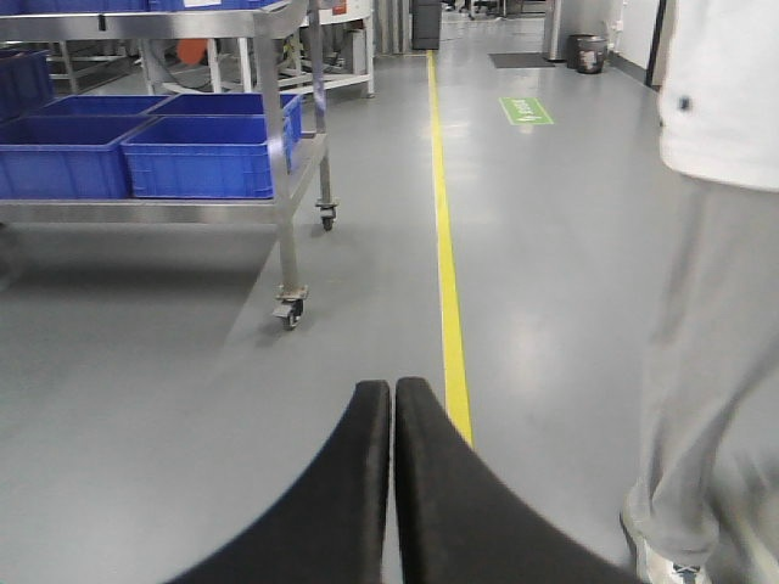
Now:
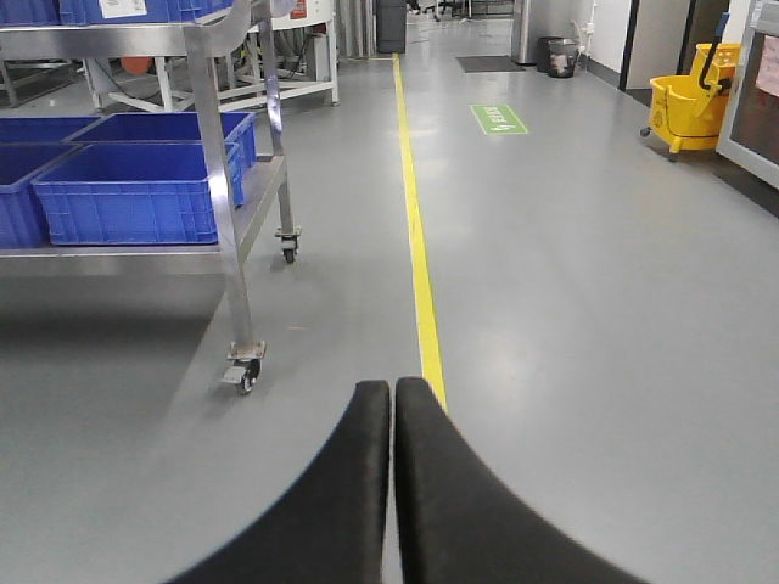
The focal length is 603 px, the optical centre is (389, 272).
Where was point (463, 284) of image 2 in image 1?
[482, 250]
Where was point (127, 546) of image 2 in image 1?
[197, 432]
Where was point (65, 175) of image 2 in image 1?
[147, 139]
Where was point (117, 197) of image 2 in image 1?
[190, 157]
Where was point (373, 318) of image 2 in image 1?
[400, 275]
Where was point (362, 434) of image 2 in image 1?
on the gripper
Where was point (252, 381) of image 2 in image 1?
[296, 318]
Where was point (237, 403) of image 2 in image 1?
[284, 336]
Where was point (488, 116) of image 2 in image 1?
[515, 107]
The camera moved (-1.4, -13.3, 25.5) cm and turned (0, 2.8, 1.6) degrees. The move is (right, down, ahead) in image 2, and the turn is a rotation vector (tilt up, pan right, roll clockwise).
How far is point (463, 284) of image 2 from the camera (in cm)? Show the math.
Same point in image 1: (482, 250)
Lens distortion: small
Corrected for the turn = (482, 250) rotated by (0, -2.8, -1.6) degrees = (451, 248)
Disparity in y = 248 - 284 = -36 px
Pixels from centre = 248 - 272 = -24 px
Depth = (focal length * move down - pixels from centre * move ahead) / disparity = (603 * (-13.3) - (-24) * 25.5) / (-36) = (-8019.9 - (-612)) / (-36) = -7407.9 / (-36) = 205.8 cm
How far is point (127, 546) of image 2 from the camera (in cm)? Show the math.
Same point in image 1: (197, 432)
Lens distortion: small
Corrected for the turn = (197, 432) rotated by (0, -2.8, -1.6) degrees = (169, 440)
Disparity in y = 440 - 546 = -106 px
Pixels from centre = 440 - 272 = 168 px
Depth = (focal length * move down - pixels from centre * move ahead) / disparity = (603 * (-13.3) - 168 * 25.5) / (-106) = (-8019.9 - 4284) / (-106) = -12303.9 / (-106) = 116.1 cm
